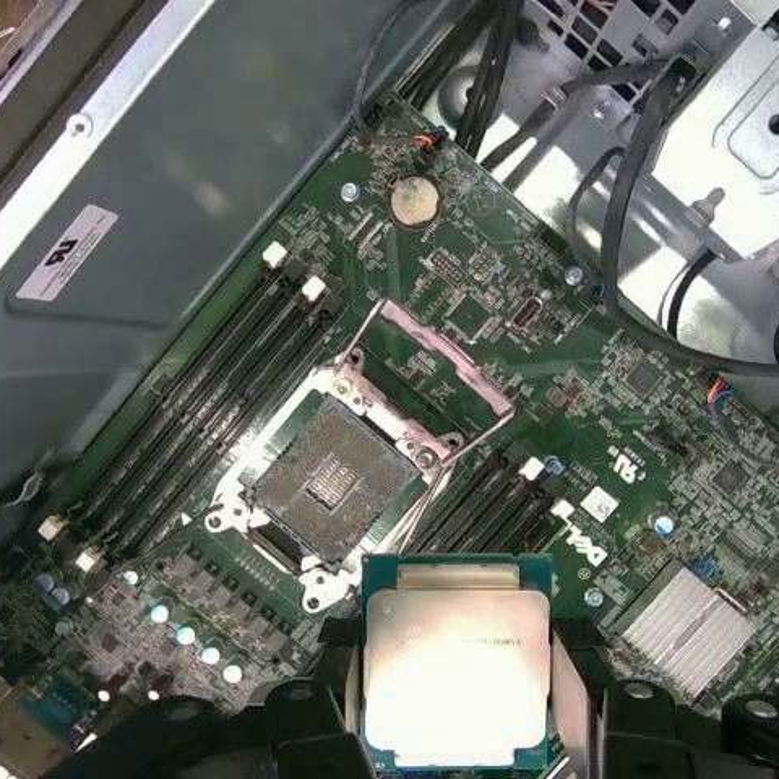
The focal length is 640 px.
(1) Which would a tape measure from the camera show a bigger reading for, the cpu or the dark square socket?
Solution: the dark square socket
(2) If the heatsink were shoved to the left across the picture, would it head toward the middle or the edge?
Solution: the middle
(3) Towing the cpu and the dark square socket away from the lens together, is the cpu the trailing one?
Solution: yes
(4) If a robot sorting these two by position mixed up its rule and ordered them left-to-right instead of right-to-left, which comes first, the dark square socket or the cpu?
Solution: the dark square socket
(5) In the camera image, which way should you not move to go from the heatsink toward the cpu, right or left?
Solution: right
